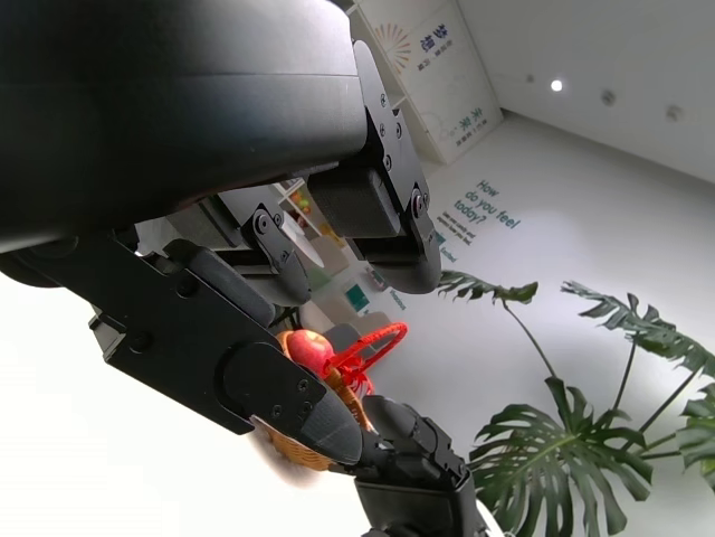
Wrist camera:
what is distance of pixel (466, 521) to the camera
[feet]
0.9 ft
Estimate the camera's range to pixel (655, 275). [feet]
8.2 ft
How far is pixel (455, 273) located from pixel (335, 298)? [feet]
5.8 ft
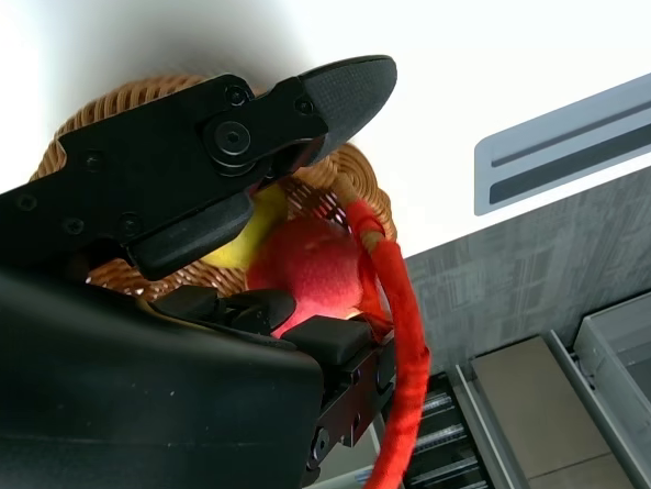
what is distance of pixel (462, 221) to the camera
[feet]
1.3 ft
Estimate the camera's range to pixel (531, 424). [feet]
9.4 ft
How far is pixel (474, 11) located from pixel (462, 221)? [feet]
0.6 ft
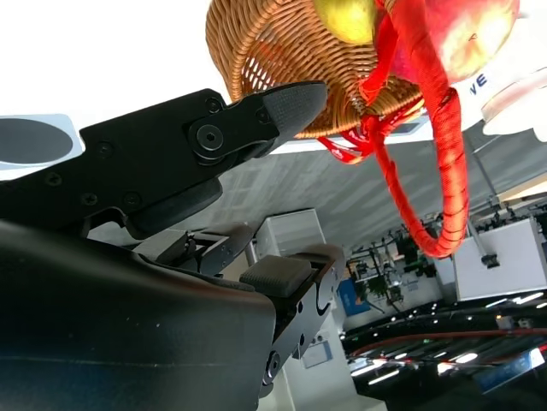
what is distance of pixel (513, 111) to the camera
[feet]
1.1 ft
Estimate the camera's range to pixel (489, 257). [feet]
4.9 ft
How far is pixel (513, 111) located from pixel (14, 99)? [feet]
1.5 ft
